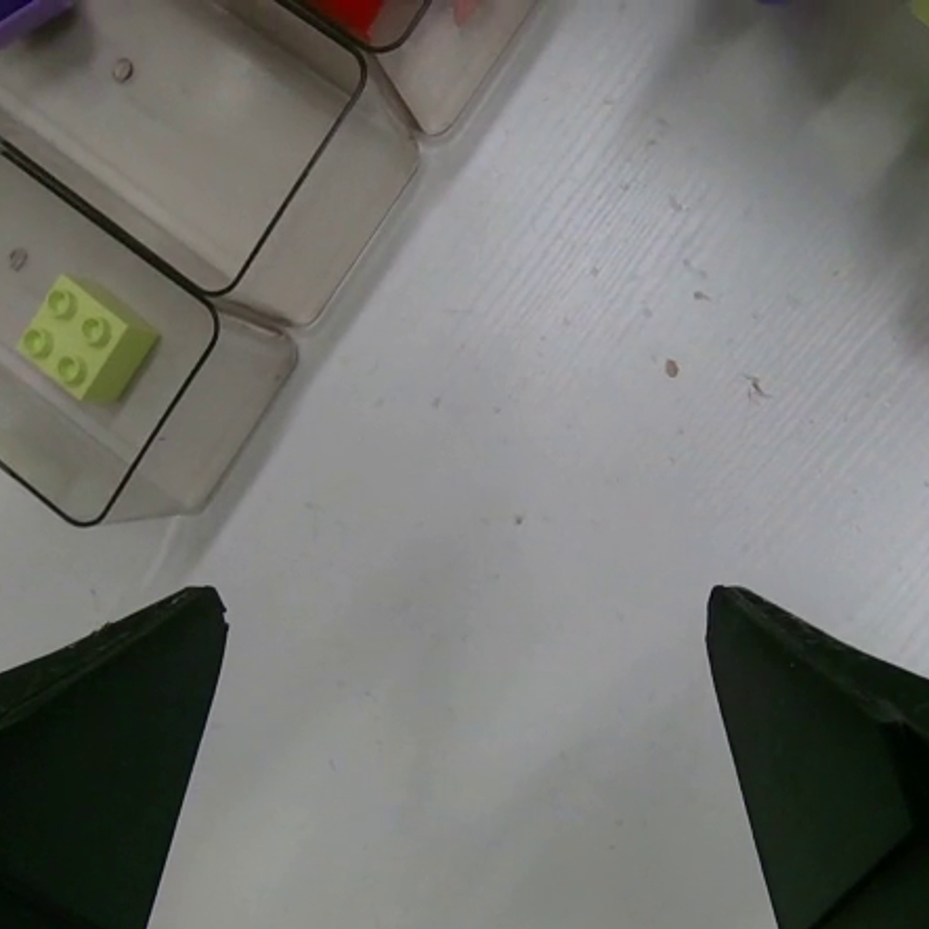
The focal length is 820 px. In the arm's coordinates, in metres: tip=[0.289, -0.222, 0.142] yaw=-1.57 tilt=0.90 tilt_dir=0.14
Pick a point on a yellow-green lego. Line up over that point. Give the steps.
Yellow-green lego: at (87, 340)
Where the gripper would land: (543, 561)
Offset right in the image ~ -0.149 m
Offset up in the image ~ 0.076 m
Image right, in the arm's axes = (cos(yaw), sin(yaw)) = (cos(-1.57), sin(-1.57)) = (0.001, -1.000)
Image up, in the arm's axes = (-sin(yaw), cos(yaw)) = (1.000, 0.001)
Move = offset right * image right + offset up * image up = -0.149 * (0.001, -1.000) + 0.076 * (1.000, 0.001) = (0.076, 0.149) m
New position = tip + move = (0.289, -0.222) + (0.076, 0.149) = (0.365, -0.073) m
Distance to move = sqrt(0.076**2 + 0.149**2) = 0.167 m
Lined up to begin with (within 0.02 m)? 0.167 >= 0.02, so no
